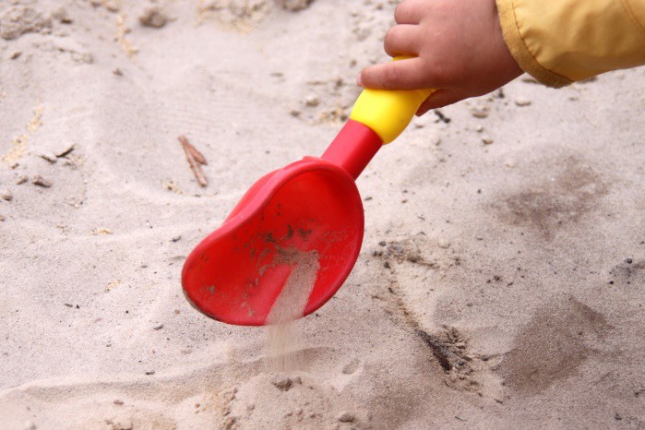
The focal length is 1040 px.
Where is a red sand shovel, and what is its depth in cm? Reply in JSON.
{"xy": [296, 220], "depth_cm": 47.4}
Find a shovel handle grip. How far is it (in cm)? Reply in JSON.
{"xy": [388, 109], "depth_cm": 45.6}
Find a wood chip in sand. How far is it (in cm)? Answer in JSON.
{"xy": [194, 160], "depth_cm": 59.7}
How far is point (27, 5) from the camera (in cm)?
65.8
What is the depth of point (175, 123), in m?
0.620
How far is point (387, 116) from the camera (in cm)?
45.7
